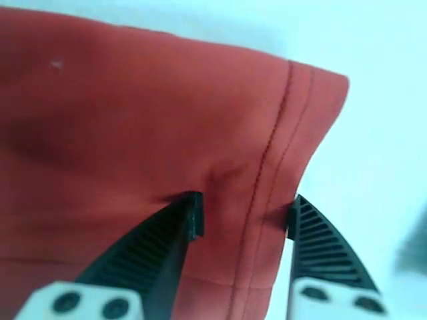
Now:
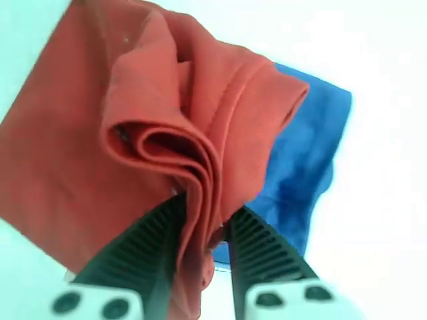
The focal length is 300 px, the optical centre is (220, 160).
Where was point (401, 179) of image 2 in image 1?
out of view
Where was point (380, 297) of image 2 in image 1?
out of view
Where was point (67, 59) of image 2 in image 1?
out of view
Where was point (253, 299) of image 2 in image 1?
on the gripper
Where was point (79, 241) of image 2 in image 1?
out of view
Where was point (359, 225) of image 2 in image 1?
out of view
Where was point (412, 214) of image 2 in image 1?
out of view
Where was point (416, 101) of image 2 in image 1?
out of view
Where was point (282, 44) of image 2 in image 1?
out of view
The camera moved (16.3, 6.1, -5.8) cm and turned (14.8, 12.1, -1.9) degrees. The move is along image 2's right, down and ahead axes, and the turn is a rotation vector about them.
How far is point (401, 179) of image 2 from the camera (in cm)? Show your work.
In image 1: out of view, so can't triangulate
Depth ≈ 24.1 cm
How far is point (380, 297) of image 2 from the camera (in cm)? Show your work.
In image 1: out of view, so can't triangulate
Depth ≈ 25.7 cm
